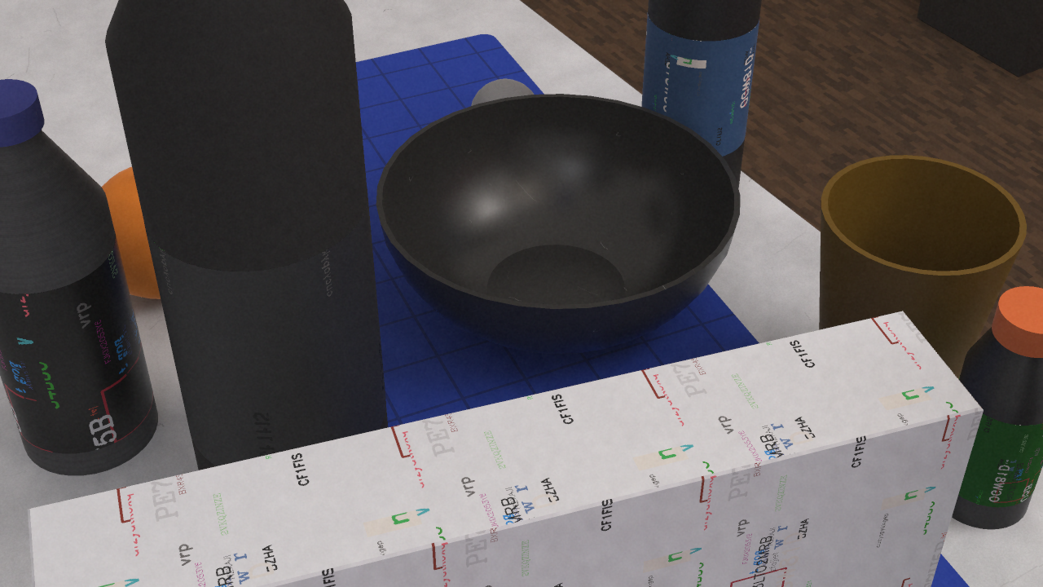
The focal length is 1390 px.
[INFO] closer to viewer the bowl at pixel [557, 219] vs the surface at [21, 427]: The surface at [21, 427]
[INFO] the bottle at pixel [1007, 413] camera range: 0.580 m
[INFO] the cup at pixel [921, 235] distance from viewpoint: 0.675 m
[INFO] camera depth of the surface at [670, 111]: 0.762 m
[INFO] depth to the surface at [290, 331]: 0.542 m
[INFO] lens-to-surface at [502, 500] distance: 0.397 m
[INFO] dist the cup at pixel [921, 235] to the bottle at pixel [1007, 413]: 0.123 m
